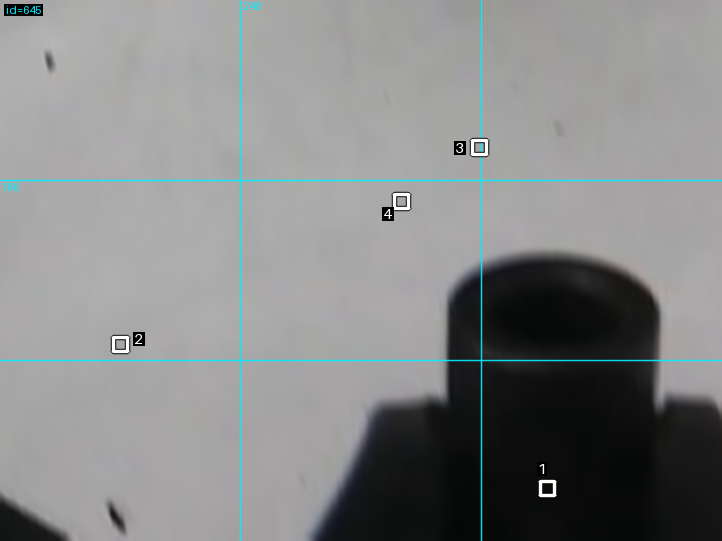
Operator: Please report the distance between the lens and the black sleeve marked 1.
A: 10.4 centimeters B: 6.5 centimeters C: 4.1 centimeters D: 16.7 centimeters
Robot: A: 10.4 centimeters
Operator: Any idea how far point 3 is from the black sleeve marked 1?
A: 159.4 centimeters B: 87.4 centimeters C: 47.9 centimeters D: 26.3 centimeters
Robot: D: 26.3 centimeters
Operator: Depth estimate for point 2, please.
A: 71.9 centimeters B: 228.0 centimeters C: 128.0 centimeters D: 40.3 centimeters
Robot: D: 40.3 centimeters
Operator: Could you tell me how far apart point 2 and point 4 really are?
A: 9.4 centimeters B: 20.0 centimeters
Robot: A: 9.4 centimeters
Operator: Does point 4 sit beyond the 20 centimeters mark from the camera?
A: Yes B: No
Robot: A: Yes
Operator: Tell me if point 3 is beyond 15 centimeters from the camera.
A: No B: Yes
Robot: B: Yes
